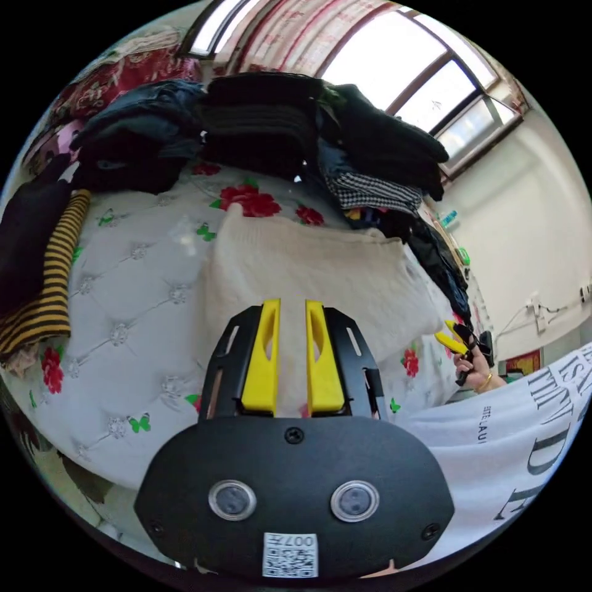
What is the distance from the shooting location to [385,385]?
36.4 centimetres

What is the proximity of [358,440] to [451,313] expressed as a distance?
3.665ft

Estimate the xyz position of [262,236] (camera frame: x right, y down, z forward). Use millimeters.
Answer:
(-74, -135, 346)

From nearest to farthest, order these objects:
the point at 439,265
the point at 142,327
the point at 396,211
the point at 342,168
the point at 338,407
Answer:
the point at 338,407, the point at 142,327, the point at 342,168, the point at 396,211, the point at 439,265

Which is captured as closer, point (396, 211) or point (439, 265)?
point (396, 211)

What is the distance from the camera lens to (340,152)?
313mm

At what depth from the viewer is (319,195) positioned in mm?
555

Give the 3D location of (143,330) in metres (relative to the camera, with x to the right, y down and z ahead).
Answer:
(-0.252, 0.049, 0.214)

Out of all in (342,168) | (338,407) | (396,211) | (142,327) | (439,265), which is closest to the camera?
(338,407)

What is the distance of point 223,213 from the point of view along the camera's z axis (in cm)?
36.3

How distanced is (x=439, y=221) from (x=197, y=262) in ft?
7.820

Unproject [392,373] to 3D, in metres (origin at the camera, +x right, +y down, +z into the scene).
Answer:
(0.245, 0.187, 0.386)

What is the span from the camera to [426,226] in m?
0.892

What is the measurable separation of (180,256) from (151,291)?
0.290 ft

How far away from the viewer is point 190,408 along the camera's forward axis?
0.204 m

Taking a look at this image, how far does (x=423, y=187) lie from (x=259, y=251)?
0.531m

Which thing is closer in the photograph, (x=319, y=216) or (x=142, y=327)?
(x=142, y=327)

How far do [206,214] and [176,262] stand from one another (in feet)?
0.470

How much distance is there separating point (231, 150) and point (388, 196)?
0.492 metres

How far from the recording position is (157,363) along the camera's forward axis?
0.683 feet

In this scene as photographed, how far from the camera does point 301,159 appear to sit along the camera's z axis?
455mm

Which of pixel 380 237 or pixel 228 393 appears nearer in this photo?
pixel 228 393

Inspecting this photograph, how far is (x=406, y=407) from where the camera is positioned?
0.360 m
